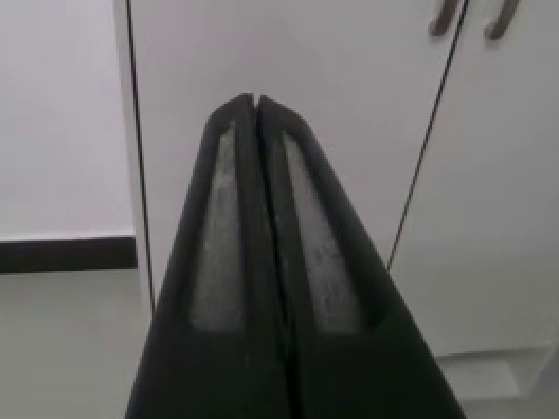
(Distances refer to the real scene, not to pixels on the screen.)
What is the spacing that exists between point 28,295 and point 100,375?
0.158 m

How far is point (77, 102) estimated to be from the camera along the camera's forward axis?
0.753 meters

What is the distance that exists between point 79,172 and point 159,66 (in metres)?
0.431

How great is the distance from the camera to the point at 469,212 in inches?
24.00

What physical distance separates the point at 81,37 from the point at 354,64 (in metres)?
0.348

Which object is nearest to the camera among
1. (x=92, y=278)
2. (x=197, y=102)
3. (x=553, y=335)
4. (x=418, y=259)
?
(x=197, y=102)

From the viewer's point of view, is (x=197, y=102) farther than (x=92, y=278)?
No

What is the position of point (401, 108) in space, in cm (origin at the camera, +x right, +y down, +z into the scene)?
(8.5, -7.2, 50.5)

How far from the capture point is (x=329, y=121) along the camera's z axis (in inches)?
19.73

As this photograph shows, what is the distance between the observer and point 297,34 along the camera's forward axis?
44.1 centimetres

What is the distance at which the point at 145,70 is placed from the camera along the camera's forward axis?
438mm

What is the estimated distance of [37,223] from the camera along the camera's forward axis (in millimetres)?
886

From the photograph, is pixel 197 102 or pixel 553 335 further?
pixel 553 335

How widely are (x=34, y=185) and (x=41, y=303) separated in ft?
0.569

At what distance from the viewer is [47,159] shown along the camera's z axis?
31.85 inches

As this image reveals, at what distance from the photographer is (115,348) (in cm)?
88.5

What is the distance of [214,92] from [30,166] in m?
0.436

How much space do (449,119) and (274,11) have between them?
170 mm

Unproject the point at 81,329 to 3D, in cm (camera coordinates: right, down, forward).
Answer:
(-25.8, 15.5, 89.6)

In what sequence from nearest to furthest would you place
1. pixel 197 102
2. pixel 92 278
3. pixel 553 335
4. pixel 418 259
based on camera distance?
pixel 197 102 → pixel 418 259 → pixel 553 335 → pixel 92 278

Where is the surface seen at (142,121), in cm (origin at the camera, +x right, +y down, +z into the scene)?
(-9.5, -6.0, 47.0)

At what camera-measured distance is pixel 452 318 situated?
734mm
